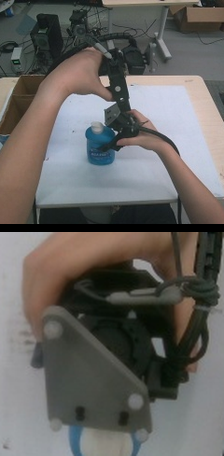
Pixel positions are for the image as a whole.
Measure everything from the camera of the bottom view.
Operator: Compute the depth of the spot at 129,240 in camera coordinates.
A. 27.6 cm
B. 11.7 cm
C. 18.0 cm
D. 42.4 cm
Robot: C.
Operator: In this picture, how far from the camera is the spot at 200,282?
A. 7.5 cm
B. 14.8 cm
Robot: B.
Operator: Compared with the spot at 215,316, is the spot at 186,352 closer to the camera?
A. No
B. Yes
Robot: B.
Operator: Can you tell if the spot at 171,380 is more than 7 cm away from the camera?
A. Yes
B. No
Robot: A.
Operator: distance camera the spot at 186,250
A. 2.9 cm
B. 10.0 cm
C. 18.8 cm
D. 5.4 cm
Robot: C.
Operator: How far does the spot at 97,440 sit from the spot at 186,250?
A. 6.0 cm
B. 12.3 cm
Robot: B.
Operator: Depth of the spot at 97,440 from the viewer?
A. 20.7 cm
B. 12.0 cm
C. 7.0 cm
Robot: A.
